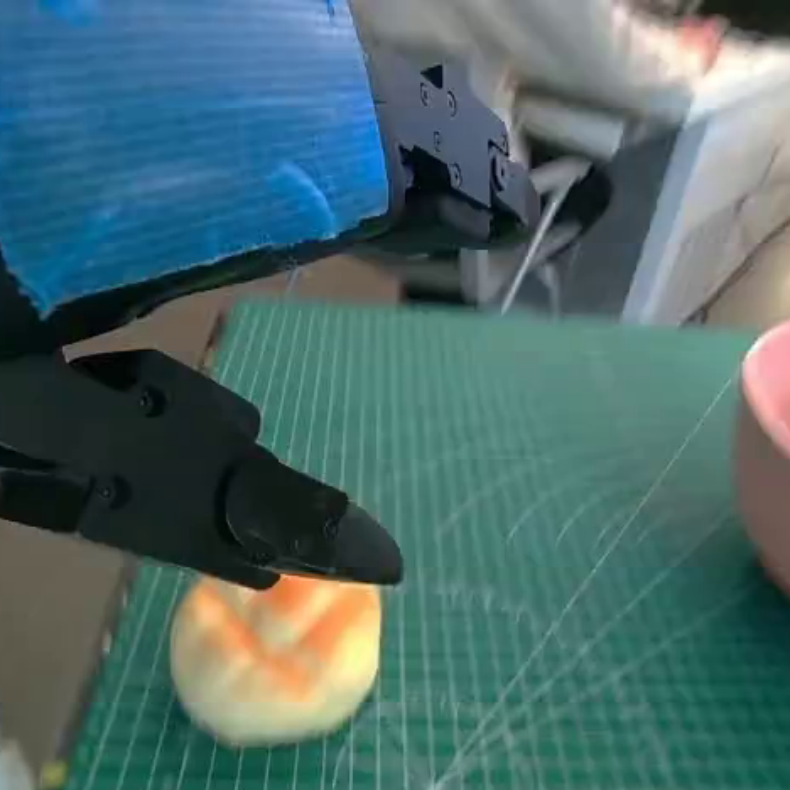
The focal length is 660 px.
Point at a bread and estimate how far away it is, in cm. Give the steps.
Position in the image: (274, 665)
Edges: (171, 660), (377, 660)
Size in the image = 377 - 171 = 206 px
Real size: about 6.6 cm
Depth = focal length * real size / size in the image = 660 * 6.6 / 206 = 21.1 cm
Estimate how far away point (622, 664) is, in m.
0.275
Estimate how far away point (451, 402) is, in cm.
41.3
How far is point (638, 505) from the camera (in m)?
0.355
